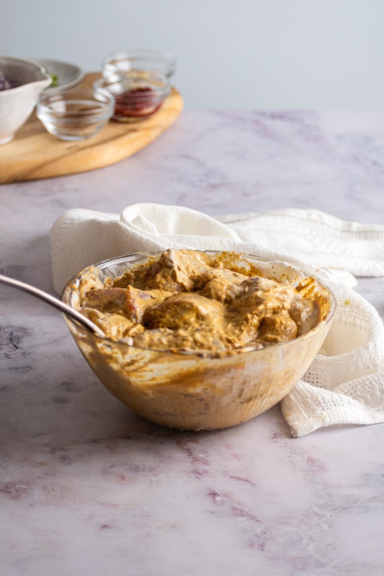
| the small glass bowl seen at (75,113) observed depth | 135 cm |
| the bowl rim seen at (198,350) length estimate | 22 cm |
